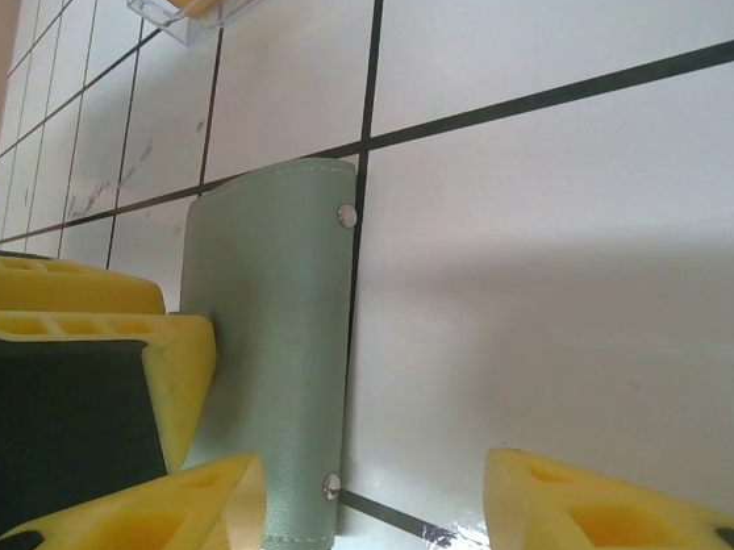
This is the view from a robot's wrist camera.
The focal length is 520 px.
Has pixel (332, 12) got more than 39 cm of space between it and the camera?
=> no
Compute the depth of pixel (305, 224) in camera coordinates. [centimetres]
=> ~14.4 cm
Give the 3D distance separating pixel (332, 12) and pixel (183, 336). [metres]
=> ~0.119 m
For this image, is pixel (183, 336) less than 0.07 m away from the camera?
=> no
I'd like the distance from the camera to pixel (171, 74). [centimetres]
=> ~26.4 cm
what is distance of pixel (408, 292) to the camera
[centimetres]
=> ~13.5 cm
